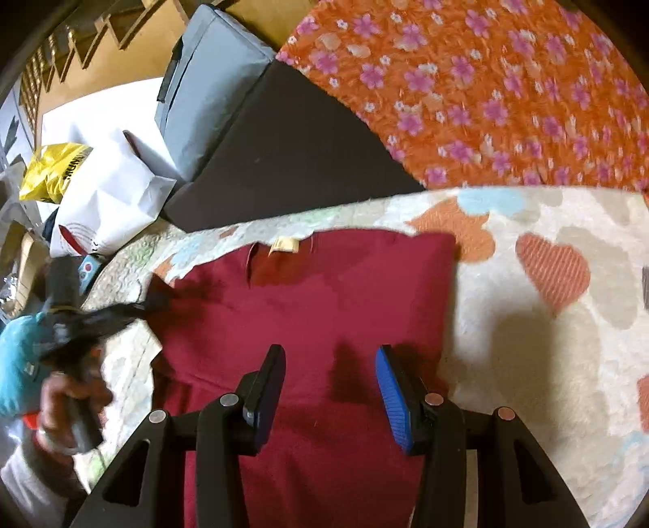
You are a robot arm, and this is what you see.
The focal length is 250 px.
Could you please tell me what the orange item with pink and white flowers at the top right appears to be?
A piece of floral fabric
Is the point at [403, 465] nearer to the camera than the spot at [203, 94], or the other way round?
Looks like the point at [403, 465].
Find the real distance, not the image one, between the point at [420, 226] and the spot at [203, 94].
Straight line: 41.5 cm.
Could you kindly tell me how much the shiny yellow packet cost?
I'm sorry, but the photo doesn't show what the packet cost.
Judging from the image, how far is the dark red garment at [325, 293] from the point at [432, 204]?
Estimated: 18.2 cm.
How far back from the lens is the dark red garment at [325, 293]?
About 24.7 cm from the camera.
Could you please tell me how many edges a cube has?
A cube has twelve edges.
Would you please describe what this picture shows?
A dark red garment lies on a patterned bedspread in front of black gripper jaws, with a person's hand holding a black device at the left and floral fabric, bags and other items around.
